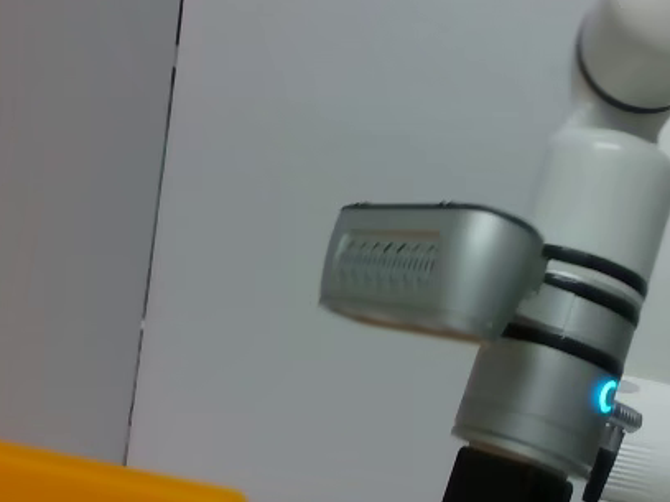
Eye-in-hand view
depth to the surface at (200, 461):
90 cm
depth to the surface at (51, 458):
52 cm
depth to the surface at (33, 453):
53 cm
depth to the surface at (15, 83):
69 cm
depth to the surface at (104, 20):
79 cm
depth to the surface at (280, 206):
88 cm
